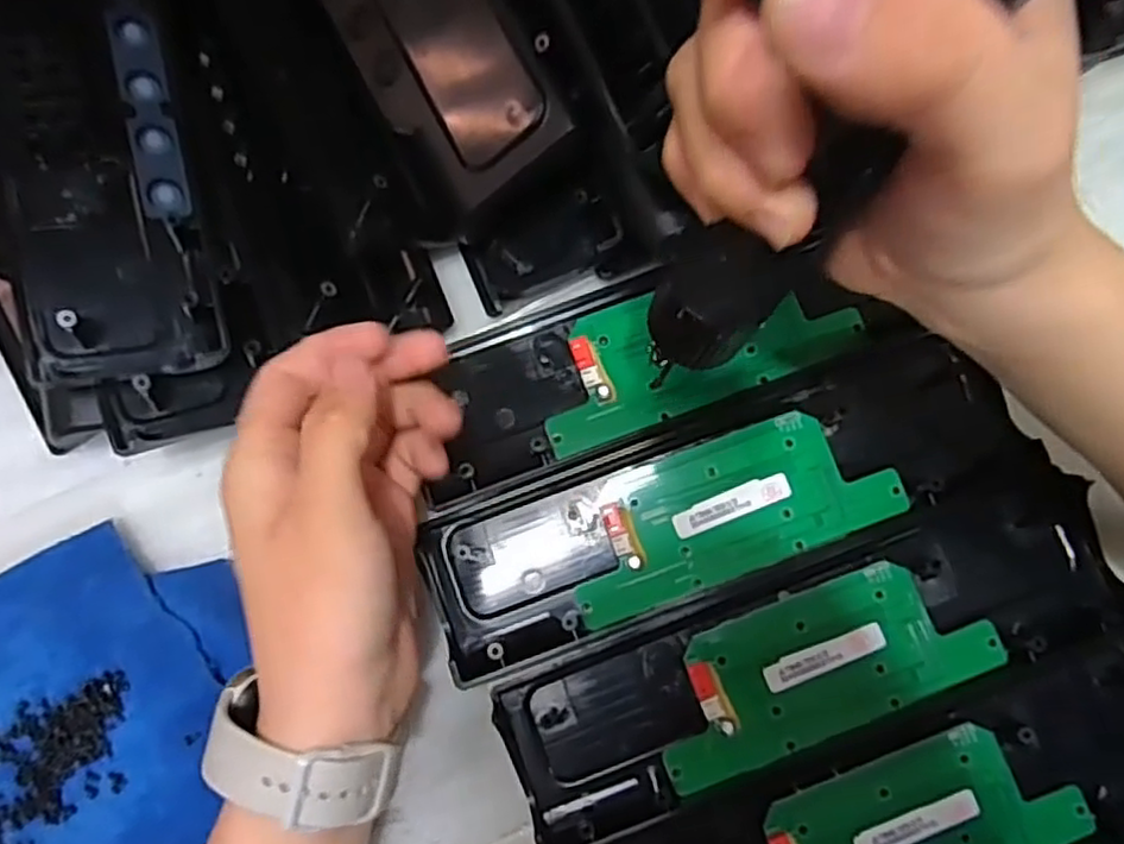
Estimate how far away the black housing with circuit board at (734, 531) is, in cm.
31.4
